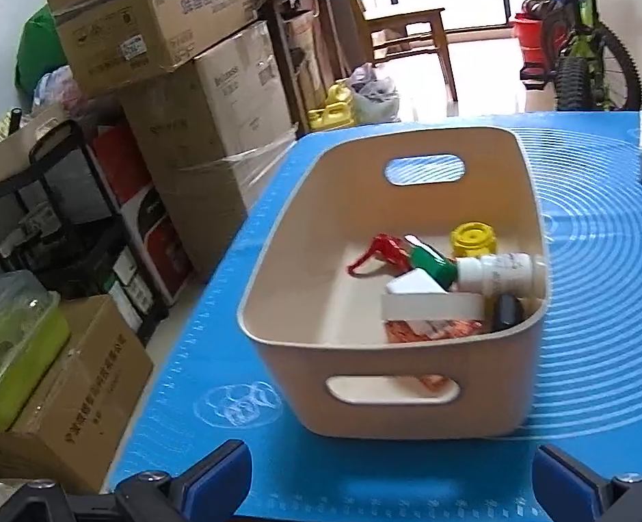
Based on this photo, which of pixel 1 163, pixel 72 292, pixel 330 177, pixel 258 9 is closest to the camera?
pixel 330 177

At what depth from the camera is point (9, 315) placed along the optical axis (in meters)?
0.916

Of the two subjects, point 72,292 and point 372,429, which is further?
point 72,292

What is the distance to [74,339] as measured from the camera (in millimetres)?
992

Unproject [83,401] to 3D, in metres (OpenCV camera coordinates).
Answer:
(-0.501, 0.271, 0.950)

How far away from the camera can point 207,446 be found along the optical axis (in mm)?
394

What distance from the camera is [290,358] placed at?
1.001 ft

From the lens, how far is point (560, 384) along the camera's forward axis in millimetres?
347

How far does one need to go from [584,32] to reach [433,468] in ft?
3.688

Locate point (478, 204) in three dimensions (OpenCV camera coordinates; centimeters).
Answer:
(16.2, -6.2, 51.1)

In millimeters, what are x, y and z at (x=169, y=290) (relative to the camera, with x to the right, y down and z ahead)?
(-428, 74, 1397)

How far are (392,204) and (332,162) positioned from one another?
0.080m

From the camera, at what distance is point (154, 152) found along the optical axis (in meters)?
1.204

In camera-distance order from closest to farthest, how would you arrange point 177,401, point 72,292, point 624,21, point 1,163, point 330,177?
1. point 177,401
2. point 330,177
3. point 1,163
4. point 72,292
5. point 624,21

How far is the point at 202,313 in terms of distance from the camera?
0.542 m

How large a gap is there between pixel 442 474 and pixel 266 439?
0.143 m

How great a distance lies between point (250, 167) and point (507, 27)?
2451 millimetres

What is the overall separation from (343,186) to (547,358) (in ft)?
0.894

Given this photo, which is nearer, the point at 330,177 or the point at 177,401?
the point at 177,401

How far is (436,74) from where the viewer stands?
236.6 cm

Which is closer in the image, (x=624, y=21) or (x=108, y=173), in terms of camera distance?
(x=108, y=173)

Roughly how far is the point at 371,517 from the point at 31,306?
0.916 metres

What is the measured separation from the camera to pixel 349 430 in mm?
348
